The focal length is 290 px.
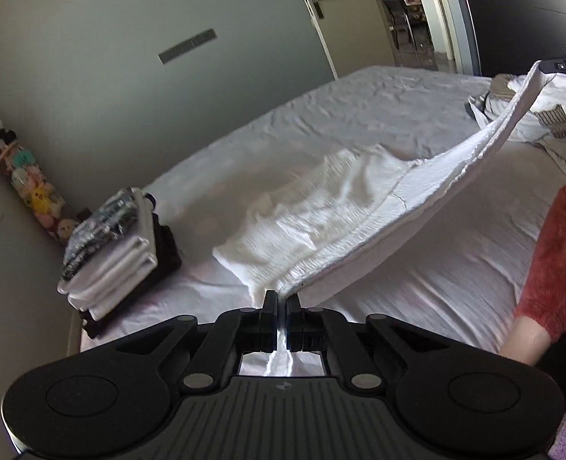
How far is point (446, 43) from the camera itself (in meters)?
2.41

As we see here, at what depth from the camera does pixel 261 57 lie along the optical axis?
187.0 cm

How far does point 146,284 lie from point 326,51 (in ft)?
7.03

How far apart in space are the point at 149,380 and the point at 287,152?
0.92 m

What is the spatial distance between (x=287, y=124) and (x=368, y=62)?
5.169ft

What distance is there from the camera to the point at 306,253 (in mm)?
537

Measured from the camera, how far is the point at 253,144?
3.625 feet

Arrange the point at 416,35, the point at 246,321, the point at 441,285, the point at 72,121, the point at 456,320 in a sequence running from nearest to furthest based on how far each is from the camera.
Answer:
the point at 246,321, the point at 456,320, the point at 441,285, the point at 72,121, the point at 416,35

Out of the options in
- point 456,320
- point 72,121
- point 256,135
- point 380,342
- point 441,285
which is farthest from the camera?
point 72,121

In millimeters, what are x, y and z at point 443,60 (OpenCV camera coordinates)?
(1948, -2059, 2613)

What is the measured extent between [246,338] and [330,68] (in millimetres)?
2419

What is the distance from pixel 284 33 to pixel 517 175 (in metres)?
1.99

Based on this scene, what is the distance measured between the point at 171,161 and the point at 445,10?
7.996ft

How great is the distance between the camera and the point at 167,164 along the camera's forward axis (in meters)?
1.98

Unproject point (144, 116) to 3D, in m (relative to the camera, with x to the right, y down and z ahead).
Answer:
(-0.991, -0.810, 1.765)

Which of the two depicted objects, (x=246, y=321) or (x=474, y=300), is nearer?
(x=246, y=321)

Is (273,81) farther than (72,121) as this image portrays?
Yes

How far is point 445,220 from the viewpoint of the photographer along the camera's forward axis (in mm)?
485

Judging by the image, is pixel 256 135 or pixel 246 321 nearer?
pixel 246 321

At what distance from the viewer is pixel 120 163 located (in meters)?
1.83

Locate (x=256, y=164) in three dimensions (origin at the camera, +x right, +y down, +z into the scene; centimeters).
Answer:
(-8.9, -22.4, 95.4)

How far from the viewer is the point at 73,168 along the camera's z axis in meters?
1.68

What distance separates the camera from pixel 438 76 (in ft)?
3.36
